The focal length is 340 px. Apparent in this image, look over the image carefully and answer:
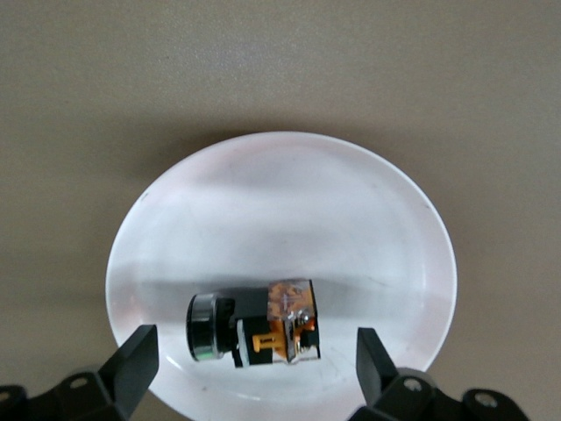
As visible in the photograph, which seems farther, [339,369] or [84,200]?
[339,369]

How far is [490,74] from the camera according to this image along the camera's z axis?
0.542ft

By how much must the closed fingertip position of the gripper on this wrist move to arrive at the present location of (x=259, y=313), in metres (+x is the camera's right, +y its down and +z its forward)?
(0.000, -0.010, 0.001)

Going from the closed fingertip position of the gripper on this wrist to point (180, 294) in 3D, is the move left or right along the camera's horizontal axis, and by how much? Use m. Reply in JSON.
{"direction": "left", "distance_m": 0.047}

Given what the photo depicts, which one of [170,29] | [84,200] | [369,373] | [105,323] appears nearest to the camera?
[369,373]

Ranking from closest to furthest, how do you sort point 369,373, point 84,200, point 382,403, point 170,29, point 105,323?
point 382,403 → point 369,373 → point 170,29 → point 84,200 → point 105,323

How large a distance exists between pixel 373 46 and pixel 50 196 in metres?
0.179

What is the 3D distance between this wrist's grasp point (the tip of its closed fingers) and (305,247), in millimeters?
52

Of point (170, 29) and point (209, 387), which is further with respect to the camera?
point (209, 387)

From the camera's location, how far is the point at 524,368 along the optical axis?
0.217 meters

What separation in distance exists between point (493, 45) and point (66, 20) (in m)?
0.199

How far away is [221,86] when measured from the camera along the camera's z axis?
0.533ft

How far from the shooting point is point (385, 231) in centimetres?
18.5

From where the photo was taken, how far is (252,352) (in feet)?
0.546

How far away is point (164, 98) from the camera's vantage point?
0.535 ft

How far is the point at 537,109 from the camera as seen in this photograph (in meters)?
0.171

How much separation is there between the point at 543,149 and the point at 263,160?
0.147m

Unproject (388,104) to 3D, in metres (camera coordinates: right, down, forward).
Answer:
(0.053, -0.053, 0.168)

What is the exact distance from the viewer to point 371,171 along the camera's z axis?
16.9cm

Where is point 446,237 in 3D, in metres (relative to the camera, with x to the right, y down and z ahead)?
(0.082, 0.013, 0.169)

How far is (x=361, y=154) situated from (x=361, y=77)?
1.51 inches

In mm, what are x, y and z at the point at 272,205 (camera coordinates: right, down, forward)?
(-6, -3, 179)

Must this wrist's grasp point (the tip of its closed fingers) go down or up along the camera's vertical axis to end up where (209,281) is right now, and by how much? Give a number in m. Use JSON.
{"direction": "up", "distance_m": 0.021}

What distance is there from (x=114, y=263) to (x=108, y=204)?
32 mm

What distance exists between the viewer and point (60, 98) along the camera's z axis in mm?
161

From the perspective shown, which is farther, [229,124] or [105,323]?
[105,323]

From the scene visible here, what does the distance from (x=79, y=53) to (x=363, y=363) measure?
18.5 centimetres
